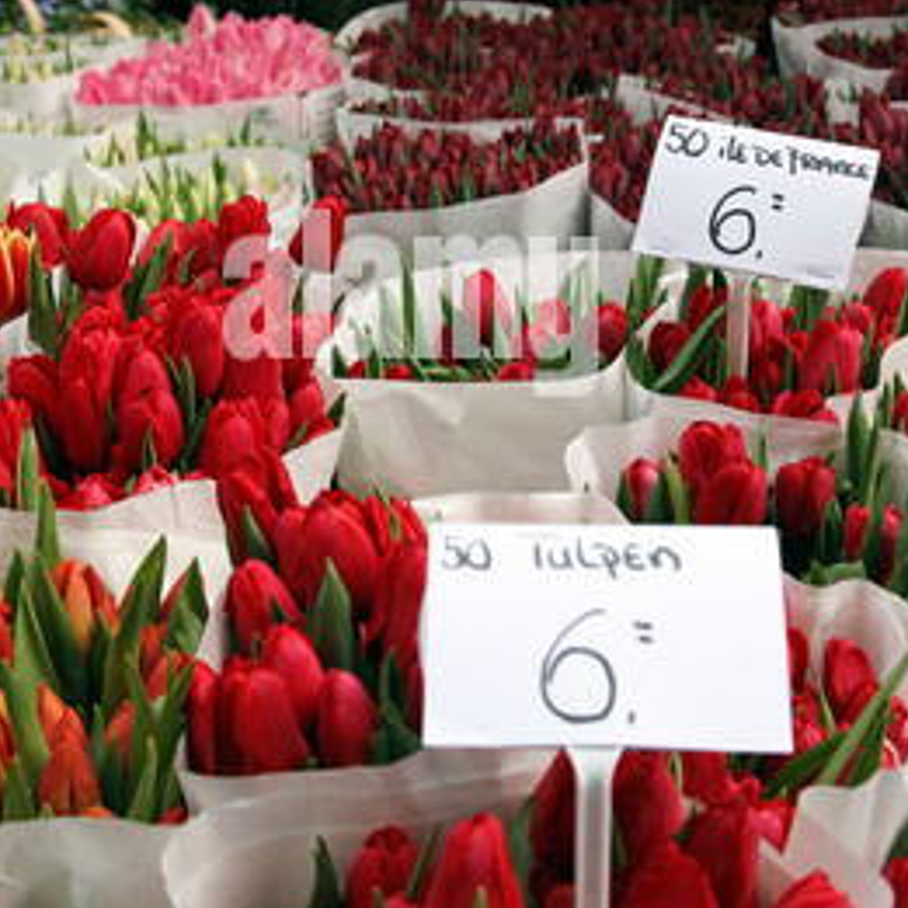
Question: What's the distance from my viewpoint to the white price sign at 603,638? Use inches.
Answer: 47.2 in

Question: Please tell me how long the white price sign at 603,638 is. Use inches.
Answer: 6.1 in

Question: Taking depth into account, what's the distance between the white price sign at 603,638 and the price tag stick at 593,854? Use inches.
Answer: 3.6 in

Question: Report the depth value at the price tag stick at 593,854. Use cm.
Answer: 118.5 cm

